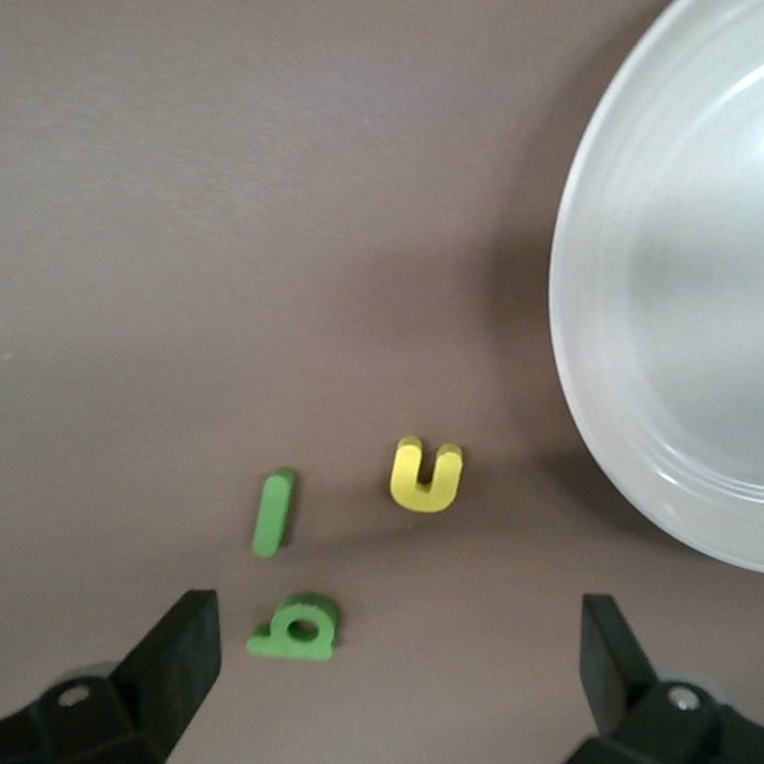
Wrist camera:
[request] distance left right from fingers to the beige plate at (761,304)?
[reply] 0.114 m to the right
[request] Where does the beige plate at (761,304) lie vertically with respect to the gripper's line of approach, according to the wrist camera?
[reply] 0.081 m up
[request] If we only count the gripper's forward direction, how far is the beige plate at (761,304) from the fingertips?
[reply] 0.045 m
